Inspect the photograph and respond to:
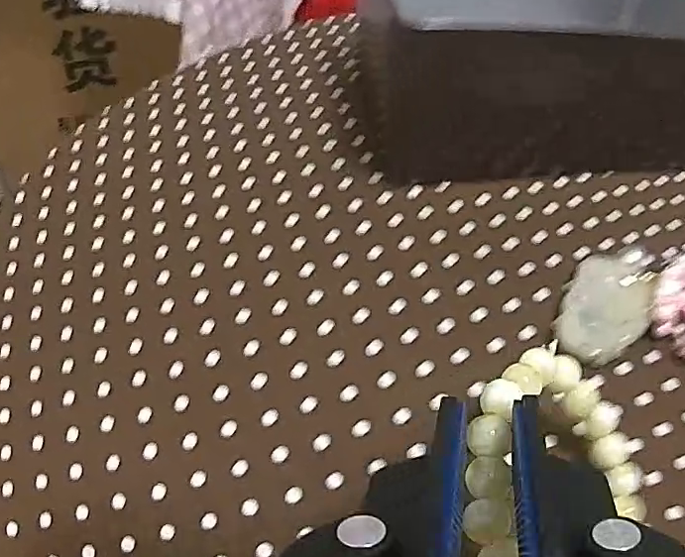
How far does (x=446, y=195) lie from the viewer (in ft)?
0.750

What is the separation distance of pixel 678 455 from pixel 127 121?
25.5 centimetres

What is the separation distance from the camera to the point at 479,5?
19.0cm

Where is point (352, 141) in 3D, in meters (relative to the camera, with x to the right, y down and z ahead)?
(0.003, -0.056, 0.251)

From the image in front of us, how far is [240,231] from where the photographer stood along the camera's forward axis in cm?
21.6

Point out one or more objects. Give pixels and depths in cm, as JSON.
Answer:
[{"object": "dotted tablecloth", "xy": [194, 312], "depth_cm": 19.4}]

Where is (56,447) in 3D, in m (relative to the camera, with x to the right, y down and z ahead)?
(-0.087, 0.048, 0.163)

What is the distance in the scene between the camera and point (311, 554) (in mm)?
78

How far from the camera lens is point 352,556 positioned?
78 mm

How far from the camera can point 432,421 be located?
0.555 ft

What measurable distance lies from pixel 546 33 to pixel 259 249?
0.121 metres

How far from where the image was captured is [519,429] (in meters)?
0.105

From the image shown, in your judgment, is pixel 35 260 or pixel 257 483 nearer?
pixel 257 483

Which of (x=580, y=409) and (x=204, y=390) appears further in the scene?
(x=204, y=390)

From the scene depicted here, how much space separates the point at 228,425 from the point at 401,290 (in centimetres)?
7.1

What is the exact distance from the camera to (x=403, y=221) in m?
0.220

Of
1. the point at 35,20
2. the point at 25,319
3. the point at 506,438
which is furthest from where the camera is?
the point at 35,20

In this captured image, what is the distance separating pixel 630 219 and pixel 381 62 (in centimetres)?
11.5
